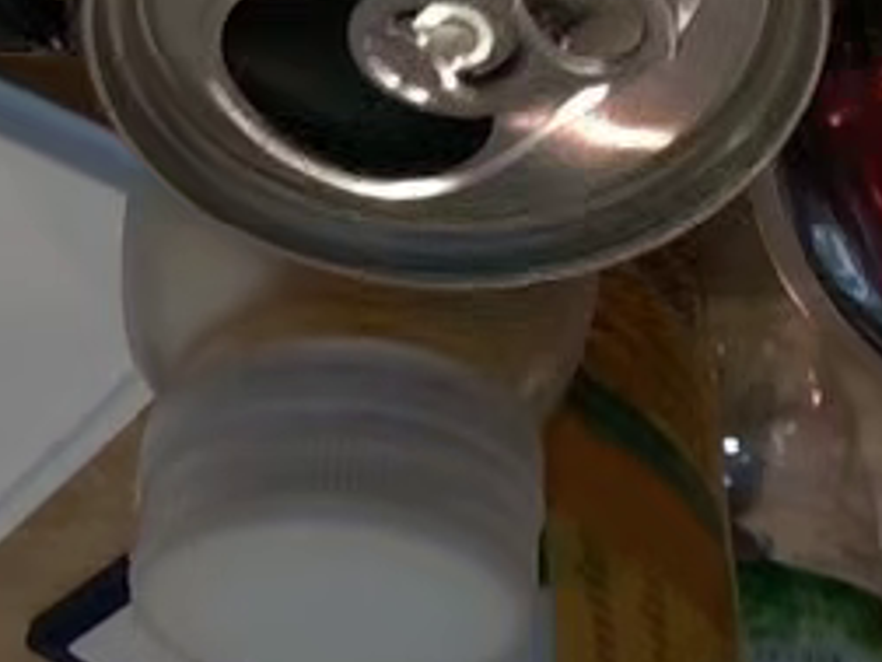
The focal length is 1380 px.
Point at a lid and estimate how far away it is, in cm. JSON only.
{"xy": [341, 485], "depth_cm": 13.2}
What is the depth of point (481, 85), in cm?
8.9
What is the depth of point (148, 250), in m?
0.158
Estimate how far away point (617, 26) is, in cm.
8.7
